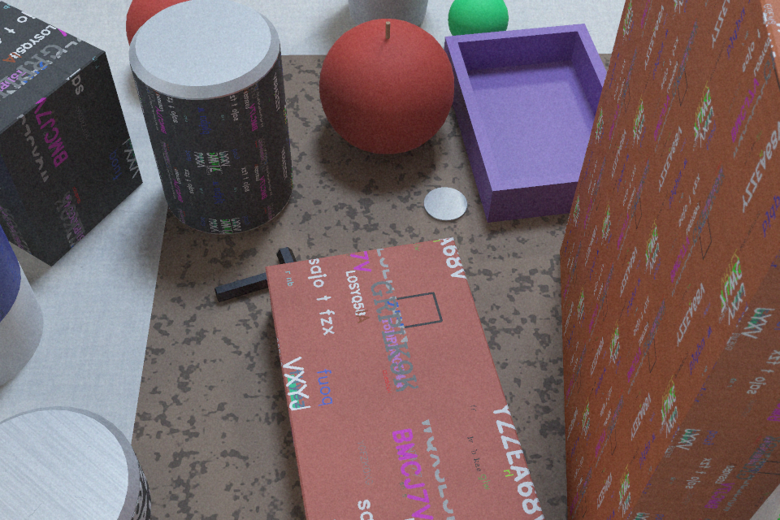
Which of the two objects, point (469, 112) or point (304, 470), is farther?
point (469, 112)

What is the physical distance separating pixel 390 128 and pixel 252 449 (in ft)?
0.629

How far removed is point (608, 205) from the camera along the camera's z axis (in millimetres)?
389

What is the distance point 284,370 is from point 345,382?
0.094 ft

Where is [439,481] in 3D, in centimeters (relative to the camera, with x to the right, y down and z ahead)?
(2.1, 9.4, 39.6)

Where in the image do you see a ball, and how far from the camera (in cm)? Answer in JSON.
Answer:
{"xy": [477, 16], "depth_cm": 59.4}

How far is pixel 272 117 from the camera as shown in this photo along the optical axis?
475 millimetres

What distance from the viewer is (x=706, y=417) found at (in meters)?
0.253

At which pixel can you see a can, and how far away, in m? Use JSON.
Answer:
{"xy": [215, 113], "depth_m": 0.448}

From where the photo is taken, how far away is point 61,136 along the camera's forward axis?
46.9 centimetres

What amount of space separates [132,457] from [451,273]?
173mm

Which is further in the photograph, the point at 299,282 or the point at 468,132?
the point at 468,132

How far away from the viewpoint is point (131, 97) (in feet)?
1.942

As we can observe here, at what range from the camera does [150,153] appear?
56.2 cm

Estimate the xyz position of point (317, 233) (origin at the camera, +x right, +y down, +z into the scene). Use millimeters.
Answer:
(-41, -15, 527)

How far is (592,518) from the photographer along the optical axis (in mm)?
369

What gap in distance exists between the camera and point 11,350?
45.7 cm

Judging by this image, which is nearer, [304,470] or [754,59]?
[754,59]

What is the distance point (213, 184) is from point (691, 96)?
0.919ft
